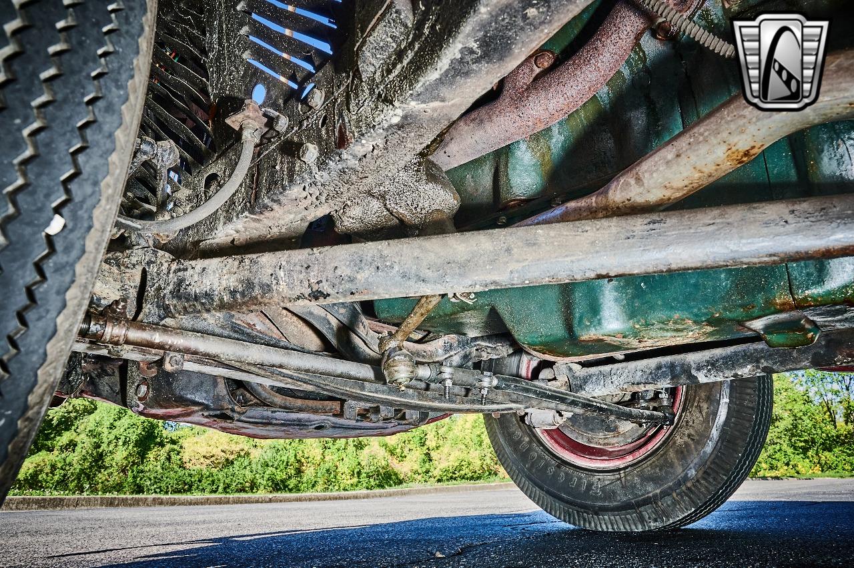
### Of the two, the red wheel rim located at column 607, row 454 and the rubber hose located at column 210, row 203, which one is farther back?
the red wheel rim

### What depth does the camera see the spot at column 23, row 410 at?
618 mm

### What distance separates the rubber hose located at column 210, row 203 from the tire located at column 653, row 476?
1270 mm

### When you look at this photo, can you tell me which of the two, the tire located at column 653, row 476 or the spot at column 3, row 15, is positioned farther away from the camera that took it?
the tire located at column 653, row 476

